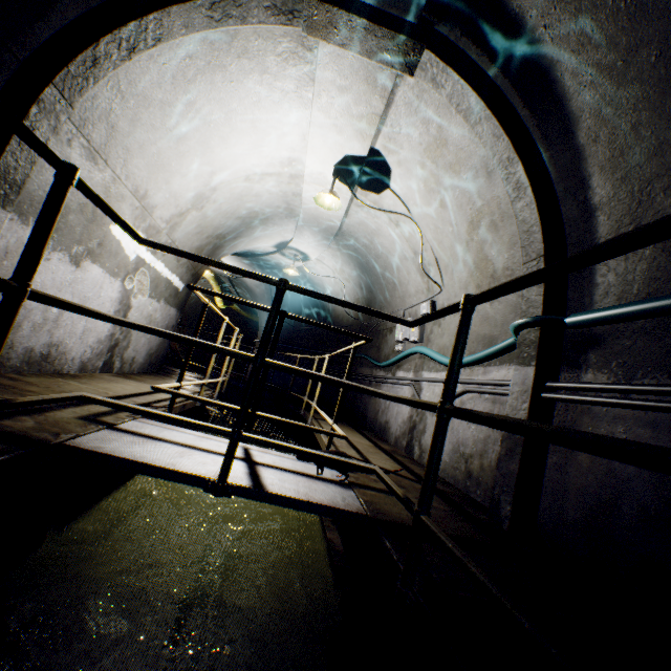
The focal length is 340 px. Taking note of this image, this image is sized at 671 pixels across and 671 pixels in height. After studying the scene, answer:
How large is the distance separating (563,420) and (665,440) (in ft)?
2.26

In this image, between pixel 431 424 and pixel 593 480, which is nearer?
pixel 593 480

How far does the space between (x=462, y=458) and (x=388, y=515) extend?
1.88 metres

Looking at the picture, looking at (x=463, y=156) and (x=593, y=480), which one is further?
(x=463, y=156)

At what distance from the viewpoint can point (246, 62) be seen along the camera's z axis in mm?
3445

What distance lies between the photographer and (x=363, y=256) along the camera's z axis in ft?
24.2

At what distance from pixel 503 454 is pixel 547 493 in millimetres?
379

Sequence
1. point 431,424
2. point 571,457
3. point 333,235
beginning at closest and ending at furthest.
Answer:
1. point 571,457
2. point 431,424
3. point 333,235

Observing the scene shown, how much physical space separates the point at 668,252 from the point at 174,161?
492 centimetres

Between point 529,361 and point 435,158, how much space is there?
265 cm

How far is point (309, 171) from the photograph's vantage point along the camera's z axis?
17.0 ft

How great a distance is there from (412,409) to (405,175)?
346cm

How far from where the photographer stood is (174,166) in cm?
429

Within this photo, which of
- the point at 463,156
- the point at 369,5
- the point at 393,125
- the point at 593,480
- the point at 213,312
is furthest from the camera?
the point at 213,312

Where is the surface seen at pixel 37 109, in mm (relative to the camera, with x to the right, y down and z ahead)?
(-2084, -1578, 2344)

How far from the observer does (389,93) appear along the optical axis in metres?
3.50

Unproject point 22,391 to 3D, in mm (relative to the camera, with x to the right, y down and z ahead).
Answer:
(-2456, 440, 2633)

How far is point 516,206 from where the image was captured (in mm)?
3043

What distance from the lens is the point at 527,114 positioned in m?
2.84

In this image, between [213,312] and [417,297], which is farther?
[213,312]

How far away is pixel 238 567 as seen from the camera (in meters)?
2.84

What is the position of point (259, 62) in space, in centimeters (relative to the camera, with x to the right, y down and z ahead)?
(-79, -283, 347)

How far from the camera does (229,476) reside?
2.07 m
